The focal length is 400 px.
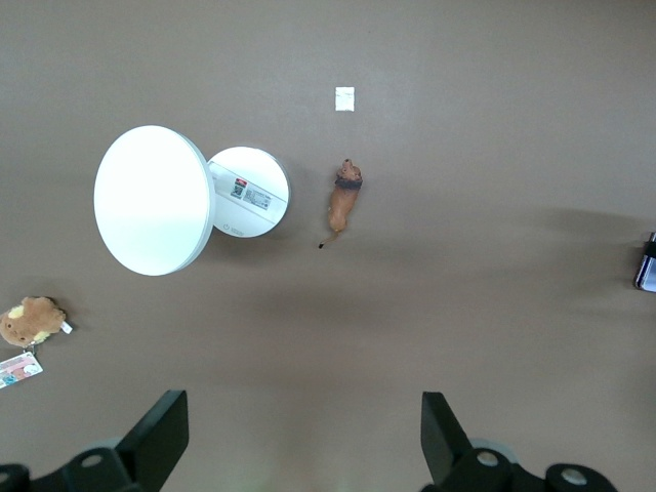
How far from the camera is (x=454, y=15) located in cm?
50.2

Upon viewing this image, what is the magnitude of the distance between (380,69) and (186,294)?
414 mm

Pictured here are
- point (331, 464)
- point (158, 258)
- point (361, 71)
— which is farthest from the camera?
point (331, 464)

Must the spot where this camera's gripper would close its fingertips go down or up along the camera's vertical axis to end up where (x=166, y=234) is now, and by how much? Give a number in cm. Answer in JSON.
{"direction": "up", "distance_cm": 7.5}

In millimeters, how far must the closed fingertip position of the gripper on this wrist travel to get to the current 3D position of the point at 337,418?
511

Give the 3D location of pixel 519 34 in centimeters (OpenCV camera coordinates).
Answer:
(24.3, -27.9, 50.8)

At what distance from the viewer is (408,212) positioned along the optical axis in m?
0.56

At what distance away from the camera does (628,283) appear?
1.939ft

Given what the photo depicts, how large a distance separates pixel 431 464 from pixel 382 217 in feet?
1.46

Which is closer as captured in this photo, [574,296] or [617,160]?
[617,160]

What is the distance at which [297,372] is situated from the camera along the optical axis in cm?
61.2

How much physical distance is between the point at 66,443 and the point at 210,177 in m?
0.60

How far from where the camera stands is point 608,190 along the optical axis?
0.56 metres

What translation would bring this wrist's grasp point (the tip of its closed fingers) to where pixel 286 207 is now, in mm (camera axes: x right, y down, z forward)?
(-50, -120, 369)

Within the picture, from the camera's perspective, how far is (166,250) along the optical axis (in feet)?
1.01

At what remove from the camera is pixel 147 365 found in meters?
0.60

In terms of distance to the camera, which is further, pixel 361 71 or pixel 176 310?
pixel 176 310

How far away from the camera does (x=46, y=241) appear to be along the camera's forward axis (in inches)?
21.93

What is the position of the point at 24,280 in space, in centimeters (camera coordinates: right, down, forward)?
(-44.4, 4.3, 56.9)

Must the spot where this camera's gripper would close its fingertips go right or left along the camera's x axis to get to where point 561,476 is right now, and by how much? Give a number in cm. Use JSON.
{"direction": "right", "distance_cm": 6.6}

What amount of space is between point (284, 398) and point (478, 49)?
570 millimetres

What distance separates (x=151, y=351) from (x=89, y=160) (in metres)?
0.29

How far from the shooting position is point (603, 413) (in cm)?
64.2

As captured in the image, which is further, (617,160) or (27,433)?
(27,433)

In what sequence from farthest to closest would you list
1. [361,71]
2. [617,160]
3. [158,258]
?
1. [617,160]
2. [361,71]
3. [158,258]

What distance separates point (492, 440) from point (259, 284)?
0.46 metres

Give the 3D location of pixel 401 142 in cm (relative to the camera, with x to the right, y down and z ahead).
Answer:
(9.5, -14.6, 53.8)
